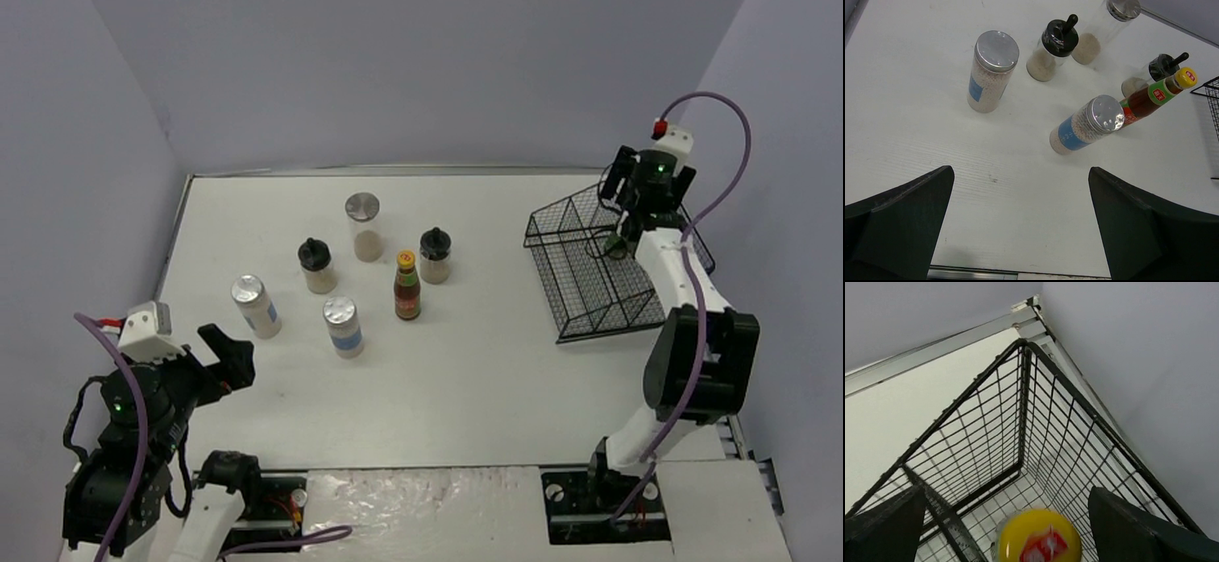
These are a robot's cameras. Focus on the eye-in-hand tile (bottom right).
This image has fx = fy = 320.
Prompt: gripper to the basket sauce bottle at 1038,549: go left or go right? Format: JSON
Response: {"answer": "right"}

